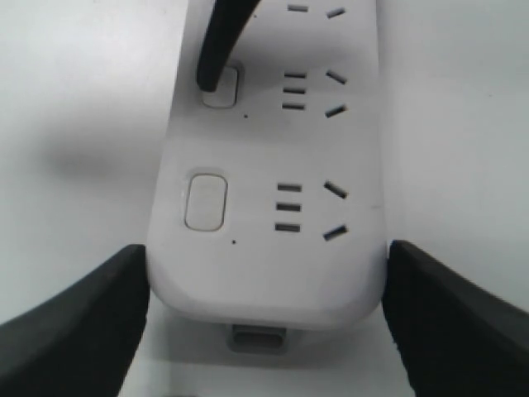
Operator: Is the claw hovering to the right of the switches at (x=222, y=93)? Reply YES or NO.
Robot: YES
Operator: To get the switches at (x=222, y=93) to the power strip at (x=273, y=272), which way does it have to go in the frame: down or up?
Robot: down
